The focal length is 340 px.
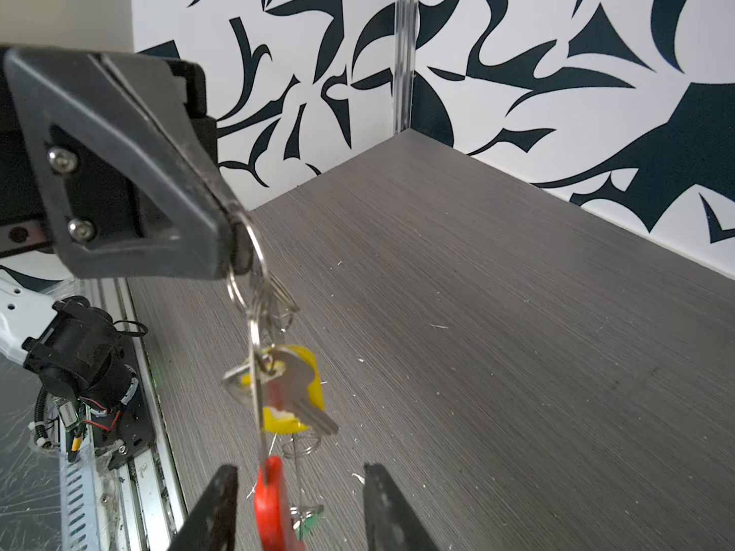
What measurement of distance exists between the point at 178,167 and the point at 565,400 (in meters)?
0.46

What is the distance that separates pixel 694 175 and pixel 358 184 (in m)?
0.48

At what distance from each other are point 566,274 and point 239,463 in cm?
50.2

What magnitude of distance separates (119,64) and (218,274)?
72mm

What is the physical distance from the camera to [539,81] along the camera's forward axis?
63.9cm

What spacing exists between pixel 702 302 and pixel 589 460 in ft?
0.88

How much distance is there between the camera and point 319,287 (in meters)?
0.54

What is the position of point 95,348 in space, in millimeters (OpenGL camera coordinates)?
(-308, -77, -332)

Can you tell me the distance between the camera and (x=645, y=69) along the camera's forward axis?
1.766ft

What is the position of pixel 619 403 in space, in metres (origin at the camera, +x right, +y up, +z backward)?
(0.265, -0.130, -0.421)

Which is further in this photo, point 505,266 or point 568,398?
point 505,266

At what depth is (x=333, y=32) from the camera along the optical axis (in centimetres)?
68.5

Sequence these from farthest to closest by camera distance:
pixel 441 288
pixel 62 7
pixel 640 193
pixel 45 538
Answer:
pixel 640 193, pixel 441 288, pixel 45 538, pixel 62 7

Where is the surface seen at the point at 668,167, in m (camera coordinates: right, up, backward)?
(0.405, 0.139, -0.565)

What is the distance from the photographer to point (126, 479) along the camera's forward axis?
346mm

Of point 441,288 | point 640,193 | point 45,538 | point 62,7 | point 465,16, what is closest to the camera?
point 62,7

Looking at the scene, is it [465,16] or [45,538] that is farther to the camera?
[465,16]

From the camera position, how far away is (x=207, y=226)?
0.243 feet

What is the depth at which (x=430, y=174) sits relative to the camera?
28.92 inches

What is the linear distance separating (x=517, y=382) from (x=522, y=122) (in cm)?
46.5

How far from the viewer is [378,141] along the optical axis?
911 millimetres

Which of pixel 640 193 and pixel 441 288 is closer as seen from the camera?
pixel 441 288

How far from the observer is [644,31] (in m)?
0.52
